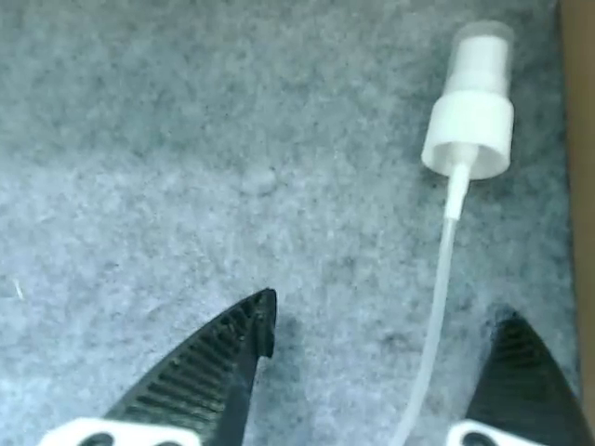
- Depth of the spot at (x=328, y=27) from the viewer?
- 14.8 cm
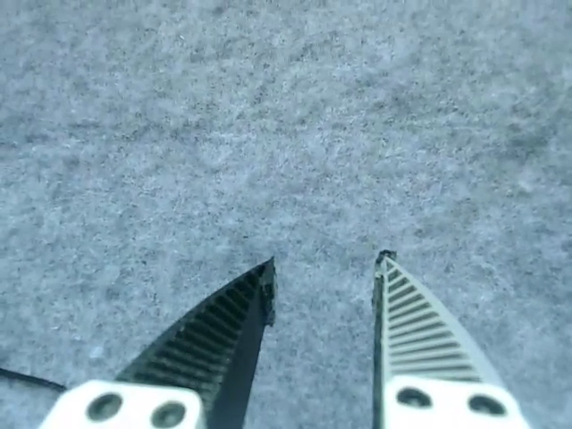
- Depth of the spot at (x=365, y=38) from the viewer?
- 16.0 cm
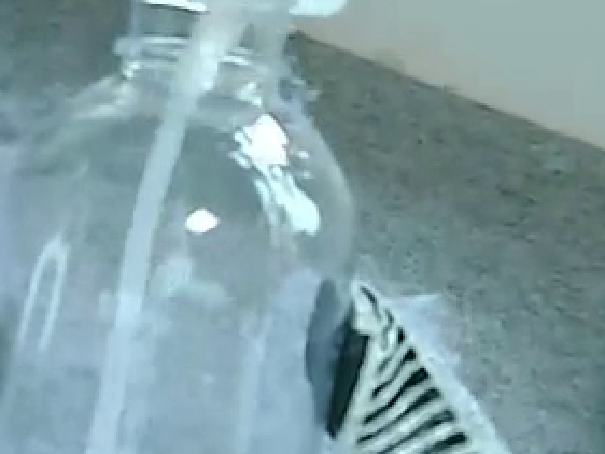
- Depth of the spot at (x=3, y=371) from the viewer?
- 11.6 cm
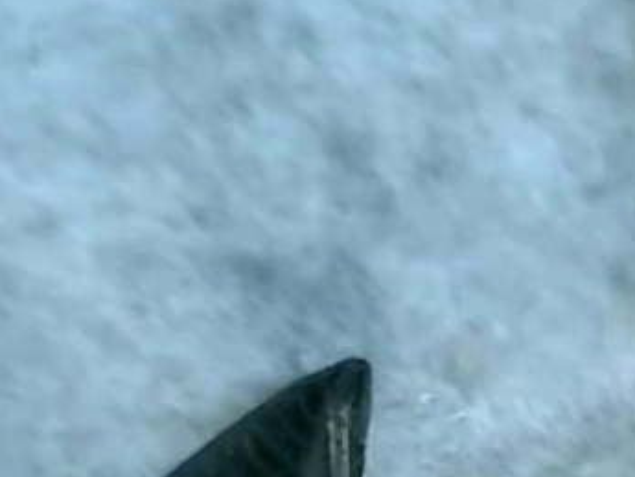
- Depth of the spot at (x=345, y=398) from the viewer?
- 11.3 cm
